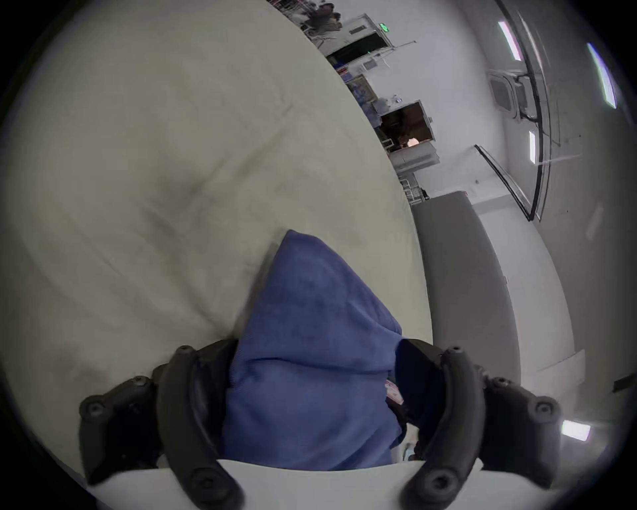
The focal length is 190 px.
I'd like the distance from the camera to the spot at (482, 216). (Unit: feet) 19 ft
Pick the nearer of the spot at (460, 237) and the spot at (449, 162). The spot at (460, 237)
The spot at (444, 255) — depth in feet? 3 ft
By what amount is the spot at (459, 170) deeper than the spot at (445, 112) in feet? 5 ft
How far does the camera sit from the spot at (438, 166) in feet? 20 ft
What distance is there between the spot at (449, 162) and the spot at (460, 237) in feet? 24 ft
Using depth, how far is the spot at (482, 216) from the spot at (438, 166) in feet? 9 ft
need distance the spot at (459, 170) to the spot at (445, 112)
(Unit: feet) 8 ft
